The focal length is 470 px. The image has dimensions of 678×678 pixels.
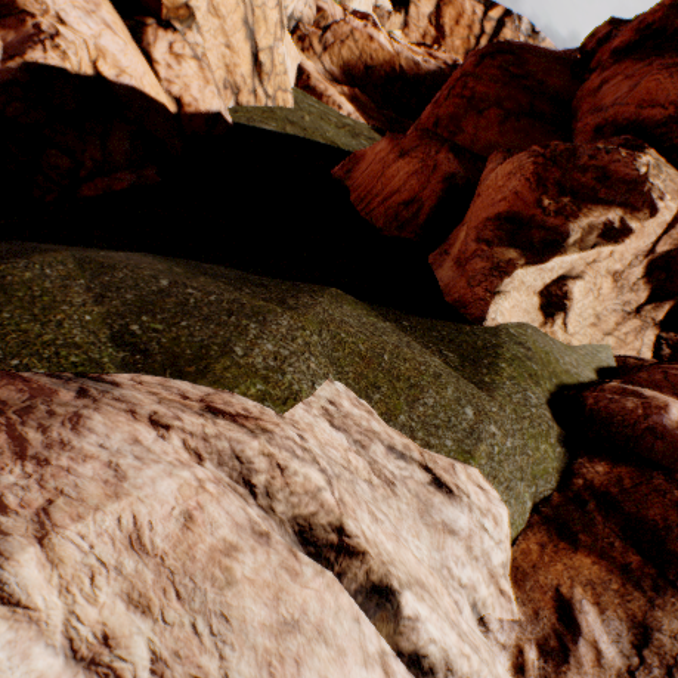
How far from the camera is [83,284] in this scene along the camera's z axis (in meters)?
4.63

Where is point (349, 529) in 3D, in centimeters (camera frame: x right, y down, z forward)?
(6, 105, 250)

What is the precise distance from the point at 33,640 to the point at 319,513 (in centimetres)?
144

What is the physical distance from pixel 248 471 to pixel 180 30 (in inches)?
841

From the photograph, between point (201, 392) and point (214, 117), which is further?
point (214, 117)

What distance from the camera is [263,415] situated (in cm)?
307

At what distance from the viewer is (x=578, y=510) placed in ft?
14.4

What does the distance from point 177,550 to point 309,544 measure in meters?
0.84

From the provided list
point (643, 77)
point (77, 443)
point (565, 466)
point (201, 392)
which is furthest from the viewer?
point (643, 77)

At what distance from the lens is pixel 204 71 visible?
1914cm

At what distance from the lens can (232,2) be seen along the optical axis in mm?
20801

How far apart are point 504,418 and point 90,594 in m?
4.02

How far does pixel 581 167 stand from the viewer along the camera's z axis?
7177mm

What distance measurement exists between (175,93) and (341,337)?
17.3 metres

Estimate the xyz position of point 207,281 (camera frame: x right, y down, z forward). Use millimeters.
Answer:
(-1539, -644, 5618)

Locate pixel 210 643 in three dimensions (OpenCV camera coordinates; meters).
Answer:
(-0.43, 1.02, 1.50)

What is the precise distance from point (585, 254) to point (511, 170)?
1.73m

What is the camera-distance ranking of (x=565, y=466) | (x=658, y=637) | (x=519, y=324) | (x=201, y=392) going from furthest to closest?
(x=519, y=324) → (x=565, y=466) → (x=658, y=637) → (x=201, y=392)

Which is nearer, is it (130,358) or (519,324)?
(130,358)

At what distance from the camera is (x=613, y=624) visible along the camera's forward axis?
3623 millimetres

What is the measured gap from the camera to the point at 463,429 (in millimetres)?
4375

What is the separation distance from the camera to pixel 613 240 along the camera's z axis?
284 inches

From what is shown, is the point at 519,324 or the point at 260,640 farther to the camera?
the point at 519,324
